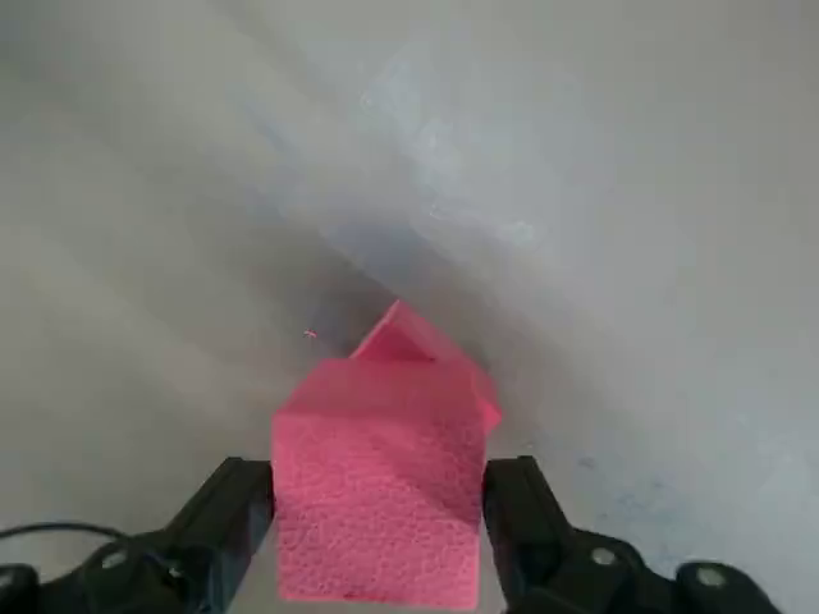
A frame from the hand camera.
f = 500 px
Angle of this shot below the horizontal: 80 degrees
